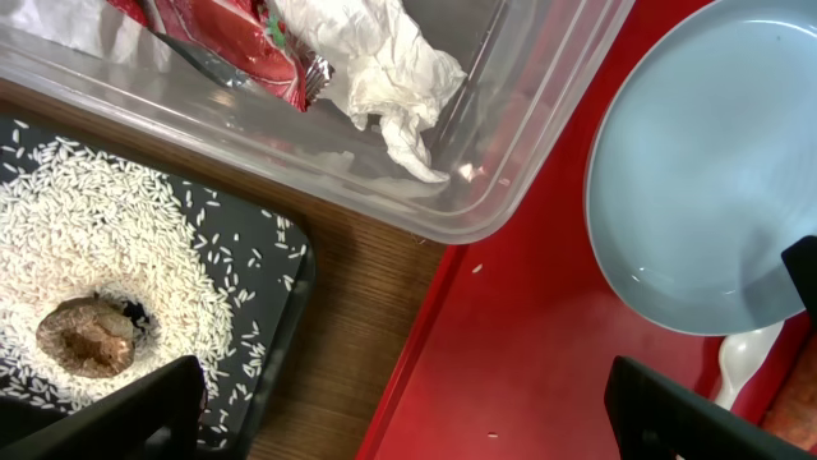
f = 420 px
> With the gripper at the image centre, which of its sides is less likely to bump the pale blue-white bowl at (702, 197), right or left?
left
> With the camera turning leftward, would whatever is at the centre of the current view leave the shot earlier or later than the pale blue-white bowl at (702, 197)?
later
